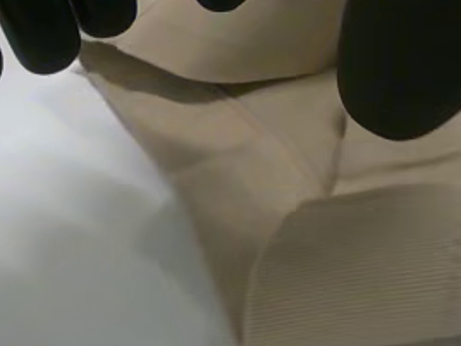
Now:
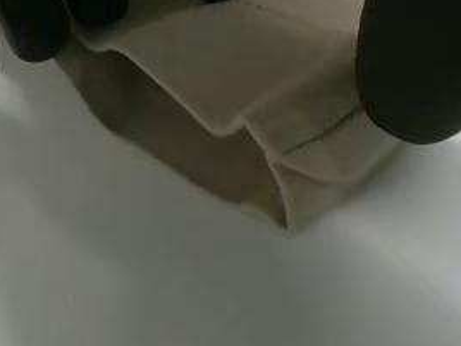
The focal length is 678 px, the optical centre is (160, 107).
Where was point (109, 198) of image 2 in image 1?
out of view
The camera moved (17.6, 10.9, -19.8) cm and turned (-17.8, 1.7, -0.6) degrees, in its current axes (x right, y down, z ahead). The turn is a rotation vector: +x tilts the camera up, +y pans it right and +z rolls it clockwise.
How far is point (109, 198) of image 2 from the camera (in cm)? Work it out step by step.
Match in image 1: out of view, so can't triangulate
Depth ≈ 15.4 cm
